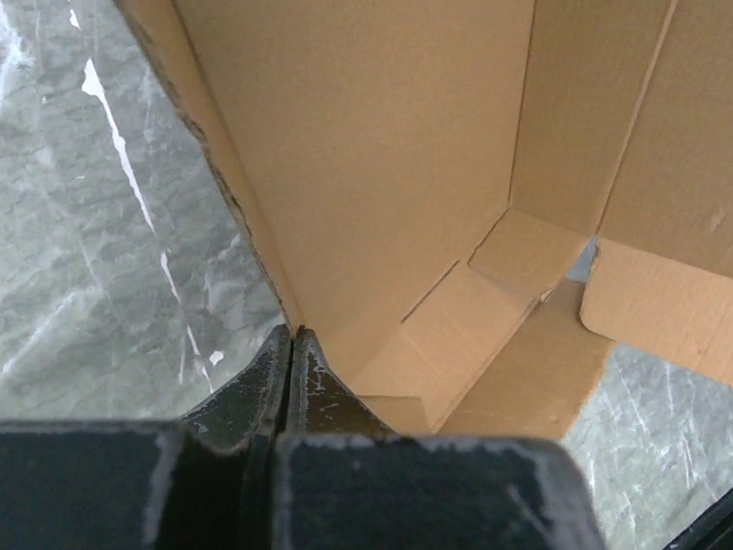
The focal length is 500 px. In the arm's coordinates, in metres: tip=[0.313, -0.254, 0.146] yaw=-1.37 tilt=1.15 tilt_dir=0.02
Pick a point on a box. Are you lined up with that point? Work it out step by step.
Box: pixel (444, 136)
Going straight down, the gripper lands at: (216, 359)
Error right in the image ~ 0.083 m
Error up in the image ~ 0.100 m
Image right, in the arm's axes = (cos(yaw), sin(yaw)) = (cos(-1.37), sin(-1.37)) = (0.199, -0.980)
Image up, in the arm's axes = (-sin(yaw), cos(yaw)) = (0.980, 0.199)
Move = error right * image right + error up * image up = 0.083 * (0.199, -0.980) + 0.100 * (0.980, 0.199) = (0.115, -0.061) m
Goal = tip + move = (0.313, -0.254) + (0.115, -0.061) = (0.428, -0.315) m
Length of the move = sqrt(0.115**2 + (-0.061)**2) = 0.130 m
Lined up (within 0.02 m)? 0.130 >= 0.02, so no
